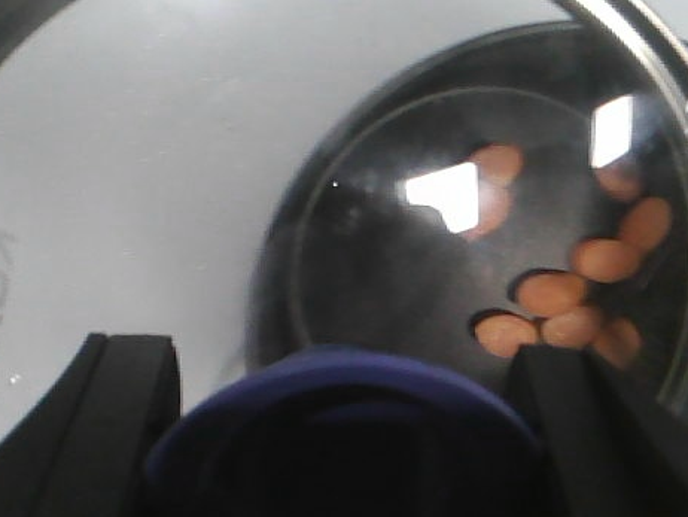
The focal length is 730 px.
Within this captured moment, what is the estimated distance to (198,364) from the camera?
29.2 cm

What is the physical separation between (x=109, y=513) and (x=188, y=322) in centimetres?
21.5

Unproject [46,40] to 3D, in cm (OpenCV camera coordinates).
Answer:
(-11.0, -8.1, 26.9)

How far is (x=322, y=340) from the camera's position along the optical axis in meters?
0.279

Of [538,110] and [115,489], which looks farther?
[538,110]

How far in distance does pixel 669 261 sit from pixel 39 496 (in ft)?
0.866

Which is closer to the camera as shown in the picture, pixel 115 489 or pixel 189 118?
pixel 115 489

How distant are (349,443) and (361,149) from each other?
0.602 feet

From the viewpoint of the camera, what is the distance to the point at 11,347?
28.6cm

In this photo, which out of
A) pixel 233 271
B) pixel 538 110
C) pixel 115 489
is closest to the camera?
pixel 115 489

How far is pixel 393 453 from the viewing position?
93 millimetres

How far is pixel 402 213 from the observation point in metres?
0.272

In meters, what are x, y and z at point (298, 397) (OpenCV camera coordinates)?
(-0.006, 0.017, 0.091)

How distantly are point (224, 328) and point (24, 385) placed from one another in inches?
3.15

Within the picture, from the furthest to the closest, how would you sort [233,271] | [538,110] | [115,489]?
1. [233,271]
2. [538,110]
3. [115,489]

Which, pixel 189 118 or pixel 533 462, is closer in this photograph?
pixel 533 462

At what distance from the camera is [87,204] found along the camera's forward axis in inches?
11.01

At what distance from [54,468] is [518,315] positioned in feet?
0.762

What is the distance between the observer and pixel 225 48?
0.273m

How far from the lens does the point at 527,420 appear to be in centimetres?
10.1

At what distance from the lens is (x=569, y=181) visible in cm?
28.2

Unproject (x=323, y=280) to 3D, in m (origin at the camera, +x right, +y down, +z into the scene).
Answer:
(-0.008, 0.008, 0.275)

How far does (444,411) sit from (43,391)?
238 mm
